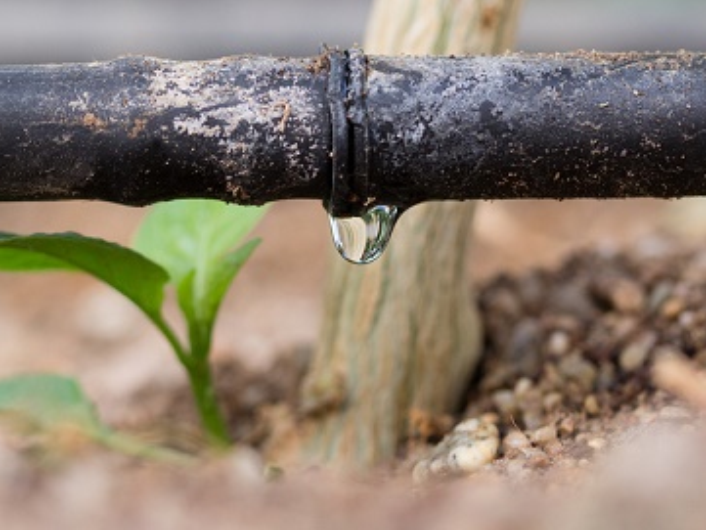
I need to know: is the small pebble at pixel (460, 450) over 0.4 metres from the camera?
no
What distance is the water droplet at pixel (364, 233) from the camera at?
The depth is 0.239 metres.
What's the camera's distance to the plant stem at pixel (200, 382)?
Roughly 0.263 metres.
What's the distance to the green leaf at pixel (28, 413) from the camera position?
Looks like 0.233 metres.
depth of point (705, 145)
Approximately 0.226 metres.
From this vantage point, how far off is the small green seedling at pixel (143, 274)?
About 0.249 metres from the camera.
